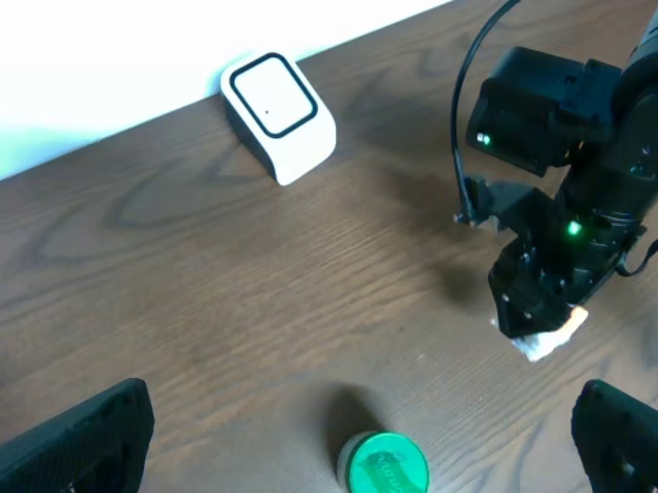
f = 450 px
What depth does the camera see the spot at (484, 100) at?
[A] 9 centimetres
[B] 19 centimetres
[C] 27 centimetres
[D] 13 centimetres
C
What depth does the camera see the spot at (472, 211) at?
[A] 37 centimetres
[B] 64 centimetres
A
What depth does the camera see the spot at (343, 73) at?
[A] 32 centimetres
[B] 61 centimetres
B
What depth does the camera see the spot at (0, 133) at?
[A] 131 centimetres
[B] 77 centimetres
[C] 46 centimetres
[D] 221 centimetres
C
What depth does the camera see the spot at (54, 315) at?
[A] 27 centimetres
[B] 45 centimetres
B
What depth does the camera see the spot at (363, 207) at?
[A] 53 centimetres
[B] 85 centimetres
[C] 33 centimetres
A
